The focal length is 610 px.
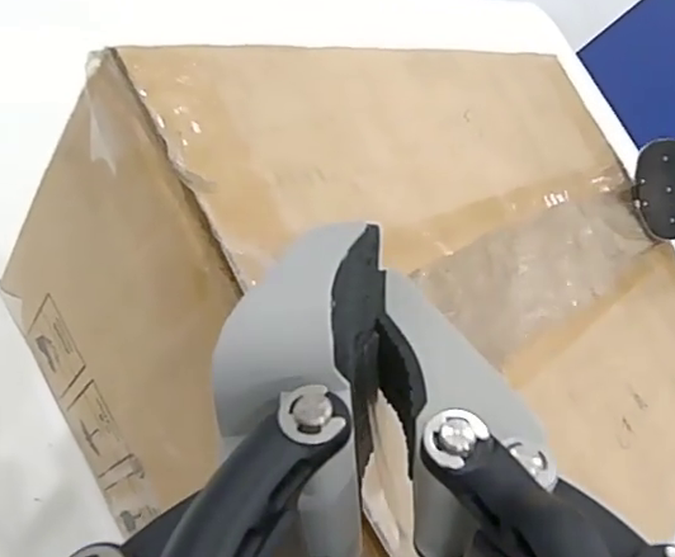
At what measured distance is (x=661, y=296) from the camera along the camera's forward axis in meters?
0.33

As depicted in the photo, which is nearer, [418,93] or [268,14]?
[418,93]

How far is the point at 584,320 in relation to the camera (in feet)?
0.87

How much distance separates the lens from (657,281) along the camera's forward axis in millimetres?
333

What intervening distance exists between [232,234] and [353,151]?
0.07 m

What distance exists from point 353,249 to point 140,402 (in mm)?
130

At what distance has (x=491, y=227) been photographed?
0.828 feet

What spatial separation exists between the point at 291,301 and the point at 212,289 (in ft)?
0.22

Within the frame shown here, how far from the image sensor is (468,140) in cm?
27.0

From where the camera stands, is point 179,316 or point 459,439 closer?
point 459,439

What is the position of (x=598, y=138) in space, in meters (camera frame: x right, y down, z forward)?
(0.163, -0.087, 0.368)

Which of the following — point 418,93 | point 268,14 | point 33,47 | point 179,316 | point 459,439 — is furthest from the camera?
point 268,14

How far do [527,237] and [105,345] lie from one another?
7.00 inches

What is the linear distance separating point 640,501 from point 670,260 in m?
0.18

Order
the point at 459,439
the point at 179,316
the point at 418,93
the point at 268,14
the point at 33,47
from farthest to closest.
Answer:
the point at 268,14 > the point at 33,47 > the point at 418,93 > the point at 179,316 > the point at 459,439

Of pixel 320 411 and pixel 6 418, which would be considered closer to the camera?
pixel 320 411

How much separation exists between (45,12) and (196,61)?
0.24 m

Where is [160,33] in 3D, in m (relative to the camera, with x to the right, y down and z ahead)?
(-0.120, -0.166, 0.416)

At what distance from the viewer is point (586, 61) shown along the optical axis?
114.5cm

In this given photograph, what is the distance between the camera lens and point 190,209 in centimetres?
16.9

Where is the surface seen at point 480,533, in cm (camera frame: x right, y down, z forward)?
(2.0, 3.5, 8.2)

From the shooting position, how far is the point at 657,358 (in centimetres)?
29.2

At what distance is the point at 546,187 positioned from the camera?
0.30m
